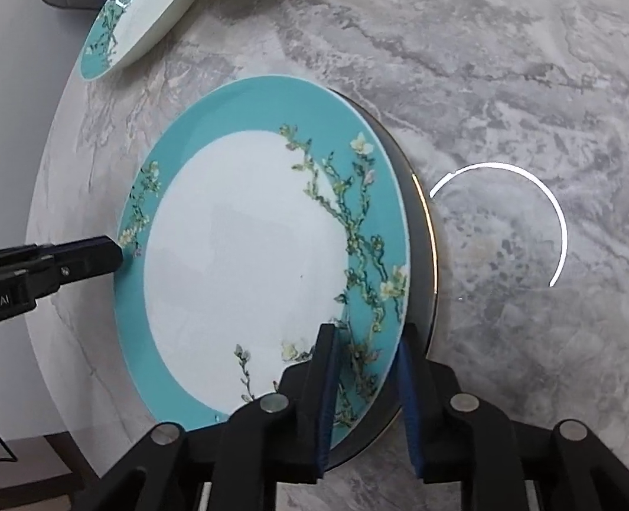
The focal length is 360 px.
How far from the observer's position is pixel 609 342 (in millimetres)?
104

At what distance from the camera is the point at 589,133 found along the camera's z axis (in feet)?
0.370

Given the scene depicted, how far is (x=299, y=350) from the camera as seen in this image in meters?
0.156

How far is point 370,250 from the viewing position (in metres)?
0.133

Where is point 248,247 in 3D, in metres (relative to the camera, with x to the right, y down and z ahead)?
(-0.032, -0.004, 0.172)

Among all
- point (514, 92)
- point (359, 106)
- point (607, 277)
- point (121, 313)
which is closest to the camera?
point (607, 277)

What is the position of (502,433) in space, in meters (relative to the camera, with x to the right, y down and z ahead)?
(0.038, 0.038, 0.062)

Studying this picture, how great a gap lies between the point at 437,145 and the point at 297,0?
145mm

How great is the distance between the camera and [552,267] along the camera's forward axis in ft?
0.389

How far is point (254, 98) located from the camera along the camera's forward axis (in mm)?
165

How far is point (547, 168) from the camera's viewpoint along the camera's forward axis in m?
0.122

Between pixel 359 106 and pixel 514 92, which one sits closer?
pixel 514 92

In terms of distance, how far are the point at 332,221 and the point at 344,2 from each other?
0.455 ft

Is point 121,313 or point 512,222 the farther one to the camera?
point 121,313

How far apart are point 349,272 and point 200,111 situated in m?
0.122

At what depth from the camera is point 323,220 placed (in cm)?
15.2

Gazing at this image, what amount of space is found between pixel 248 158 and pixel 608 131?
16.9cm

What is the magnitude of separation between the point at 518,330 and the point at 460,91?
107 millimetres

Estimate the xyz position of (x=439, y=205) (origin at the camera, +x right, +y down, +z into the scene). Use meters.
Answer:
(0.051, -0.021, 0.143)

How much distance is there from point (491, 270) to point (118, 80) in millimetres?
365

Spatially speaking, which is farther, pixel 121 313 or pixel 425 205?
pixel 121 313

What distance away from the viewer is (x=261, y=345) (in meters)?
0.166

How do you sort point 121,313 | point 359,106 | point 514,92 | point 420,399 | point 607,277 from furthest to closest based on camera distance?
point 121,313, point 359,106, point 514,92, point 607,277, point 420,399
